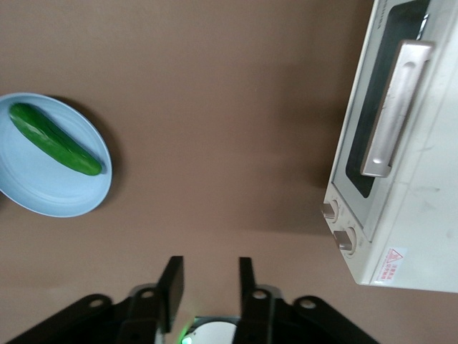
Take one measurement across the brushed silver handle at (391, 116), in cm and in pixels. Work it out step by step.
Real size ~ 13.3 cm
Opposite edges: (371, 176), (418, 40)
Size in the image = sqrt((418 - 371)**2 + (176 - 40)**2) = 144 px
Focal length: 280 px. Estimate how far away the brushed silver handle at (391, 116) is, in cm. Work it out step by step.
Distance = focal length * real size / size in the image = 280 * 13.3 / 144 = 25.9 cm
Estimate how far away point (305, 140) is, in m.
0.476
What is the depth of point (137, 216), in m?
0.544
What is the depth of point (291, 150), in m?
0.484
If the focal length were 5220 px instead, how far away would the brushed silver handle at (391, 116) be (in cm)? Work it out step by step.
Distance = focal length * real size / size in the image = 5220 * 13.3 / 144 = 482.1 cm
